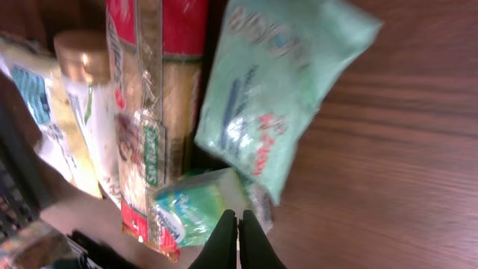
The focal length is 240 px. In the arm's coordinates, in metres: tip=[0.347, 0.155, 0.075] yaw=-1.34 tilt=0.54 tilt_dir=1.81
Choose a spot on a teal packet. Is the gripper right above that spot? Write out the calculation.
Teal packet: pixel (293, 41)
Where the gripper would land: (288, 158)
Offset right in the picture ≈ -0.003 m
Offset up in the picture ≈ 0.063 m
Picture right, in the arm's axes = (cos(yaw), sin(yaw)) = (cos(-1.34), sin(-1.34)) = (0.229, -0.973)
Picture up, in the arm's axes = (-sin(yaw), cos(yaw)) = (0.973, 0.229)
Move = offset right × picture right + offset up × picture up = -0.003 × (0.229, -0.973) + 0.063 × (0.973, 0.229) = (0.061, 0.017) m
Goal = tip + move = (0.347, 0.155) + (0.061, 0.017) = (0.408, 0.172) m
Distance to move = √(0.061² + 0.017²) = 0.063 m
Lined up (within 0.02 m)? 0.063 ≥ 0.02, so no
